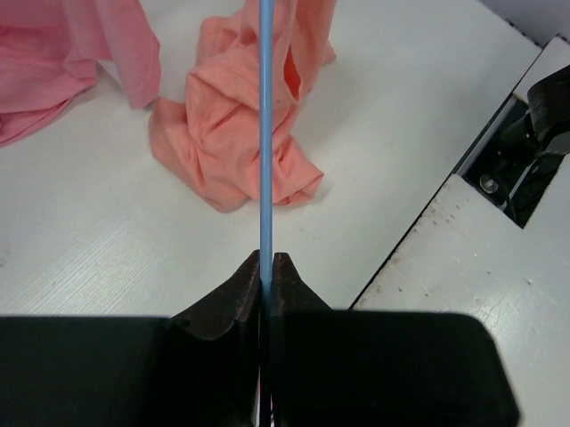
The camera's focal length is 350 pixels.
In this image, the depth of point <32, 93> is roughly 0.423 metres.
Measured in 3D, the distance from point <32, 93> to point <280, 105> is 0.307 metres.
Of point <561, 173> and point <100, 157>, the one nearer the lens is point <100, 157>.
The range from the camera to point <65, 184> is 0.412 metres.
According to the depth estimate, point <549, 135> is 0.428 metres from the camera.
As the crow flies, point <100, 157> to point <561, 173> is 0.676 metres.
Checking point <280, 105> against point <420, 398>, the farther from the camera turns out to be point <280, 105>.
